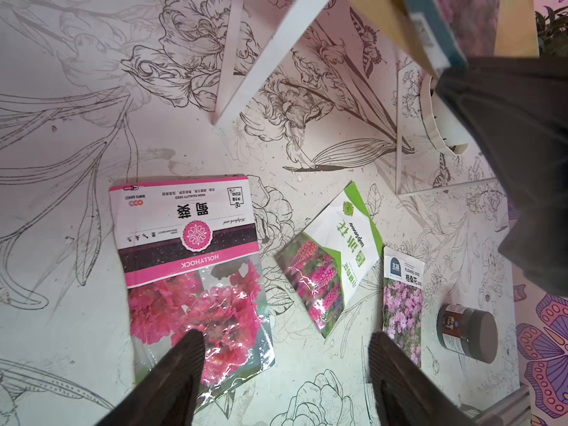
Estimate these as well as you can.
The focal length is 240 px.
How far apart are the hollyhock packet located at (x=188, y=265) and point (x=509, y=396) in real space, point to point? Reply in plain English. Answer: Between the hollyhock packet located at (x=188, y=265) and point (x=509, y=396), the distance is 73.7 centimetres.
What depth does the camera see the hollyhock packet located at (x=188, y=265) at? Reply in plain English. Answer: From the lens, the hollyhock packet located at (x=188, y=265) is about 19.7 centimetres away.
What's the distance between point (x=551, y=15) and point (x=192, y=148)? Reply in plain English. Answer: From point (x=551, y=15) to point (x=192, y=148) it is 50.0 centimetres.
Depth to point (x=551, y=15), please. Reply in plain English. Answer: The depth at point (x=551, y=15) is 31.5 centimetres.
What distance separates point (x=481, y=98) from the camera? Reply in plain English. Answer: Seen from the camera, point (x=481, y=98) lies at a depth of 10.7 centimetres.
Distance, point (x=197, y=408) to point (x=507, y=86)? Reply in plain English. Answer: As the crow flies, point (x=197, y=408) to point (x=507, y=86) is 27.4 centimetres.
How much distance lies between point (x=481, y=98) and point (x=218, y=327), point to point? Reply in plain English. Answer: Point (x=481, y=98) and point (x=218, y=327) are 22.8 centimetres apart.
